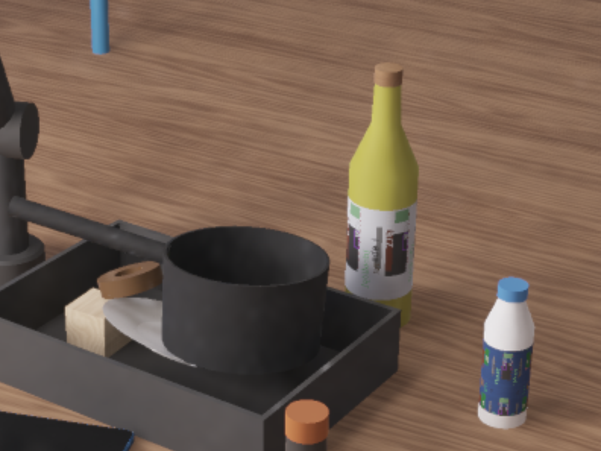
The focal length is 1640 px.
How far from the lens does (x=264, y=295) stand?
62.73 inches

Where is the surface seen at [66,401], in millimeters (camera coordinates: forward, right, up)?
(1681, -241, -181)

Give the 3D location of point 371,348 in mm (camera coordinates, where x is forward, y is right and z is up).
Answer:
(1693, 73, -127)

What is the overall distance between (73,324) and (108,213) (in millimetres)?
352

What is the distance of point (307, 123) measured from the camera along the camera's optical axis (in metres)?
2.382

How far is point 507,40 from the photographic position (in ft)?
8.936

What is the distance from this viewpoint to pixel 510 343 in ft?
5.325

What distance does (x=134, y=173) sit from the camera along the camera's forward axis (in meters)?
2.211

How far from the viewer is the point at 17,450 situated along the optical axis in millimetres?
1600

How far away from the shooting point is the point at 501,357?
5.354 feet

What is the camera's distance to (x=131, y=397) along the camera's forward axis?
162.4 cm

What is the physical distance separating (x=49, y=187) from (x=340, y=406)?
0.666 meters

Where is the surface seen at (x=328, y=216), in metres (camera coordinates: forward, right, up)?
(2.105, 0.036, 0.012)

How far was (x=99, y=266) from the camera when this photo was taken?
189.5 cm
